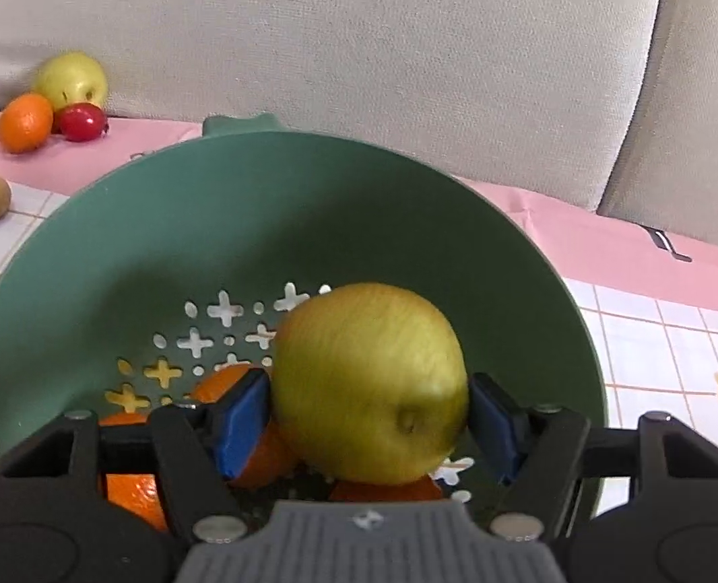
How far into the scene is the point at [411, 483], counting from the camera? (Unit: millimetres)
Depth: 135 mm.
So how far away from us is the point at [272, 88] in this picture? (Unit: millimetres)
It's roughly 347 mm from the lens.
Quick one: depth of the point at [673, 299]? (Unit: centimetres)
Looks like 29 cm.
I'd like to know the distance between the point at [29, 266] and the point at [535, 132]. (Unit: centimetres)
I'd say 34 cm.
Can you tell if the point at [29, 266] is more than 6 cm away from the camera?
yes
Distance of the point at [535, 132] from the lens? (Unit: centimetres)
Depth: 35 cm.
